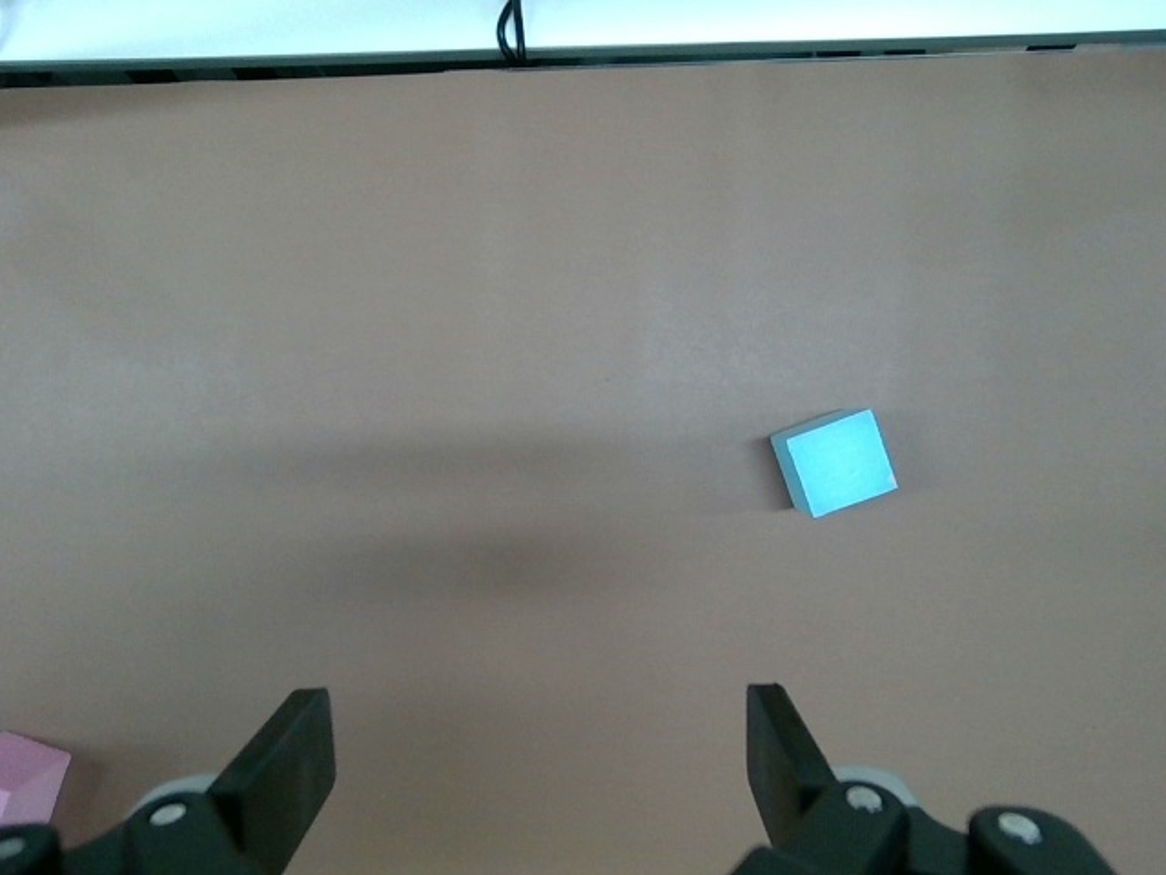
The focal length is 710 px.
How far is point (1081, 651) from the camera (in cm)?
53.5
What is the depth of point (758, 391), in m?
0.539
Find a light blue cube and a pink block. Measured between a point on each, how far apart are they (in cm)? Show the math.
Light blue cube: at (831, 456), depth ~ 48.5 cm
Pink block: at (33, 766), depth ~ 55.8 cm
Offset across the image ~ 65.8 cm
Depth offset = 55.8 - 48.5 = 7.3 cm
Distance = sqrt(offset across the image**2 + depth offset**2) = sqrt(65.8**2 + 7.3**2) = 66.2 cm
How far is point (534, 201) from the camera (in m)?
0.540
